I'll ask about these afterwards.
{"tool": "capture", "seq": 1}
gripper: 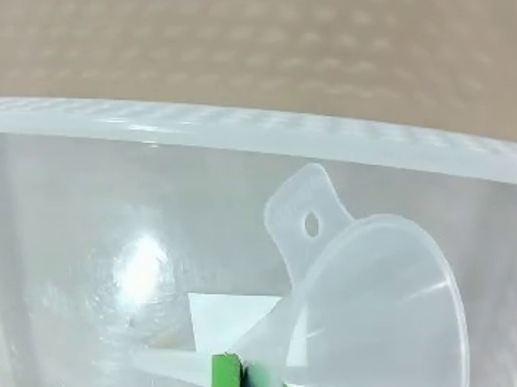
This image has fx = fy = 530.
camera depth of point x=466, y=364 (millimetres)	210
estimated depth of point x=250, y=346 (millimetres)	226
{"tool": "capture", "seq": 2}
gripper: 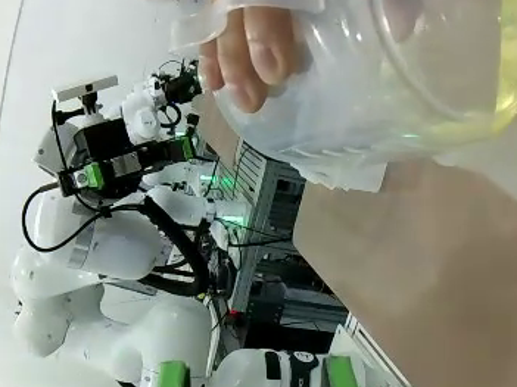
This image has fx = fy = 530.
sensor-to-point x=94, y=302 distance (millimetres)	983
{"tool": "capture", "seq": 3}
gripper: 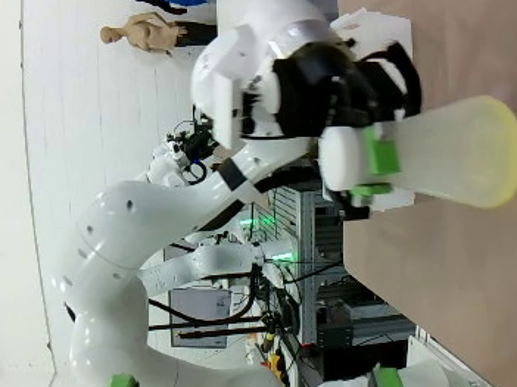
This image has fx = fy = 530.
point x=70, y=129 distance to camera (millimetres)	4333
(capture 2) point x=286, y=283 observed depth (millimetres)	2346
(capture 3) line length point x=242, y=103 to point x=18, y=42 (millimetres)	4318
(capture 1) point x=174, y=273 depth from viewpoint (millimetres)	224
